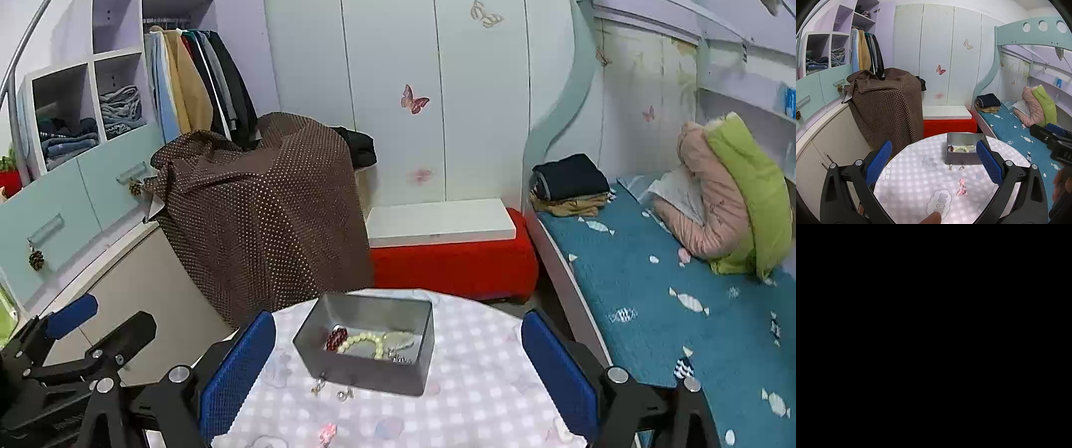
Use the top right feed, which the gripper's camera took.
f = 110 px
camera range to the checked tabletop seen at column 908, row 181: 25.5 cm
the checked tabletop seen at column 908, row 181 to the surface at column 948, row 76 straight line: 127.2 cm
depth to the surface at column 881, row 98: 62.2 cm
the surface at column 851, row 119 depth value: 63.1 cm
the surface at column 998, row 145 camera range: 38.1 cm
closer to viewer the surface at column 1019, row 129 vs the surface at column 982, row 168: The surface at column 982, row 168
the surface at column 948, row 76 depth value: 131.5 cm
